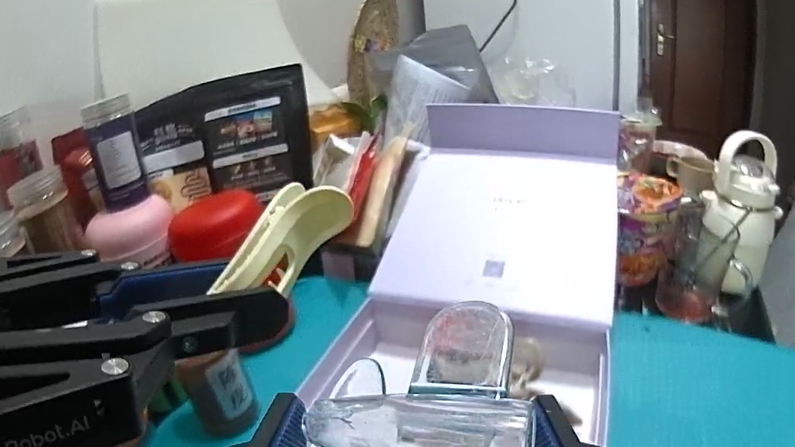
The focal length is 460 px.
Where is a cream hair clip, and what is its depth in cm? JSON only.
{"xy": [288, 227], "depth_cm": 16.3}
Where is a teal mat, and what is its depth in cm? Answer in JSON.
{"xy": [710, 444], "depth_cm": 30.1}
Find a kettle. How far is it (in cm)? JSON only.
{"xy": [744, 205], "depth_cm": 42.1}
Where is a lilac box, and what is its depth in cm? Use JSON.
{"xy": [602, 369], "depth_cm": 34.4}
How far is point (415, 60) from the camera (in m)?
0.627
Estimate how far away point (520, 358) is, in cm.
32.8
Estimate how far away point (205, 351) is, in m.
0.125
